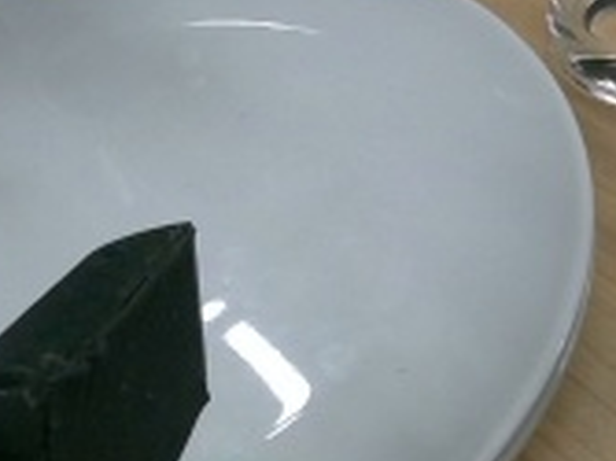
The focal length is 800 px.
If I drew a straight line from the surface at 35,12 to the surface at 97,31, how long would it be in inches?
0.7 inches
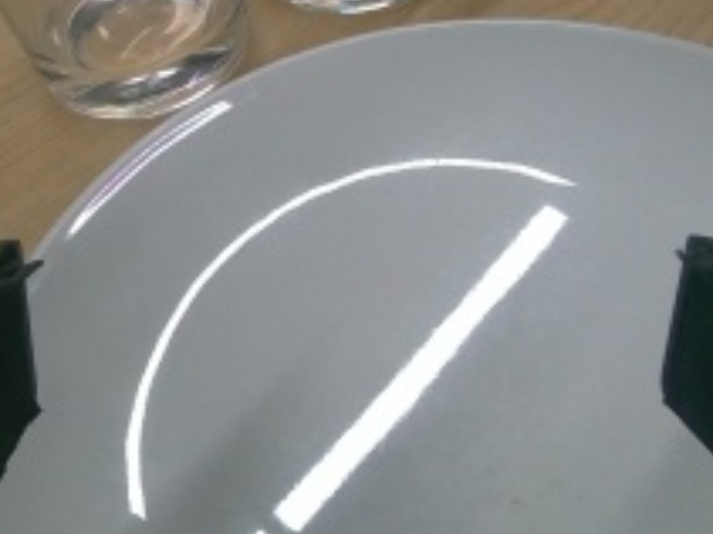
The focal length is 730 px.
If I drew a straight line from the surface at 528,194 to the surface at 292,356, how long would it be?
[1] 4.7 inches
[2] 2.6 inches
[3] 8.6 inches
2
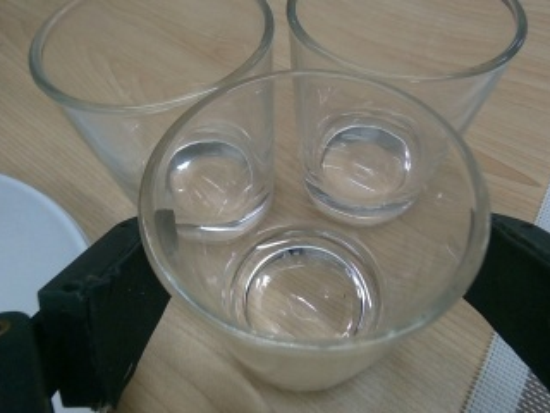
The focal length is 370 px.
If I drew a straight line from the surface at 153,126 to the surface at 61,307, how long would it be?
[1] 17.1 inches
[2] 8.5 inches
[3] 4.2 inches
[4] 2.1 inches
4
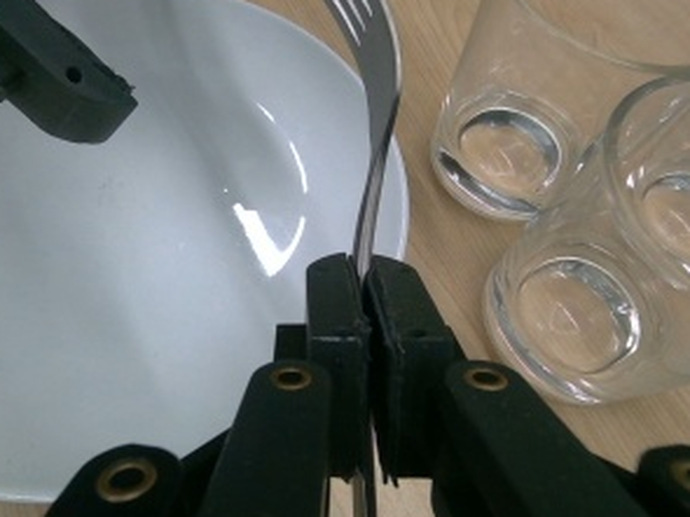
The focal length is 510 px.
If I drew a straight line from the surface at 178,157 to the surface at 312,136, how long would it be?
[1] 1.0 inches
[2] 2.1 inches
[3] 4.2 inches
2
